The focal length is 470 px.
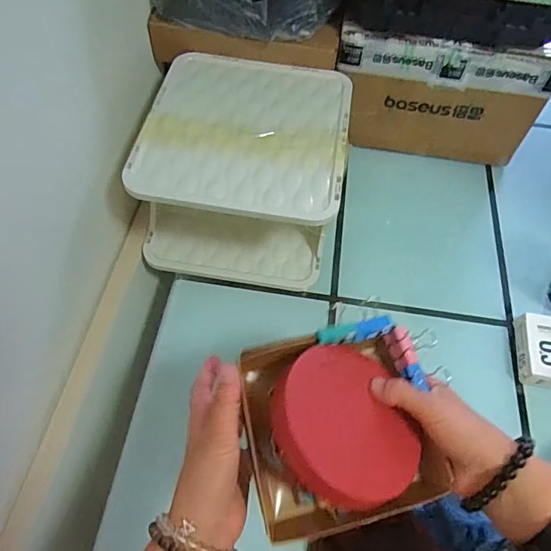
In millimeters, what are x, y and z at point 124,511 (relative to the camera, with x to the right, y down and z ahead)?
(-159, 248, 493)

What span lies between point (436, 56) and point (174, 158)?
1.219 feet

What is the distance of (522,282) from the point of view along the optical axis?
0.646m

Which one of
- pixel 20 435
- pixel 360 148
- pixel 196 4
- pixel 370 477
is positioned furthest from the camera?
pixel 360 148

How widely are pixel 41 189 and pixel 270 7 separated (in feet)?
1.185

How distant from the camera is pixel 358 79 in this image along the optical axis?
2.176 ft

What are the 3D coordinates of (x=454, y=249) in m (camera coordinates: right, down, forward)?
(0.259, -0.038, 0.677)

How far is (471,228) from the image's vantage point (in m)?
0.696

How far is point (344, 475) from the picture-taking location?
31.7 cm

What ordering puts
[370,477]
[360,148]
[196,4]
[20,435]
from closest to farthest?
[370,477]
[20,435]
[196,4]
[360,148]

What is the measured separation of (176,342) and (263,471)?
252 millimetres

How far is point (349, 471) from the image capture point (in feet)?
1.052

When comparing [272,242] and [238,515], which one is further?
[272,242]

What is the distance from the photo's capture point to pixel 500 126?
684 mm

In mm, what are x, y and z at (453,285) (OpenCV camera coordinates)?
(245, 14, 646)

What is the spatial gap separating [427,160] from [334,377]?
518 mm

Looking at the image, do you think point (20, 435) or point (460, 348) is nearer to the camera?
point (20, 435)

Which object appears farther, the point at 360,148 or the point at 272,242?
the point at 360,148

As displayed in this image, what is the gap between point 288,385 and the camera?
0.334m

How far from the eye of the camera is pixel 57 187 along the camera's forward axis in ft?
1.625

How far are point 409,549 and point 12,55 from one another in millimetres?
602

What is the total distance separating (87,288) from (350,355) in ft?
1.129

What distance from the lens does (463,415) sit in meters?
0.354
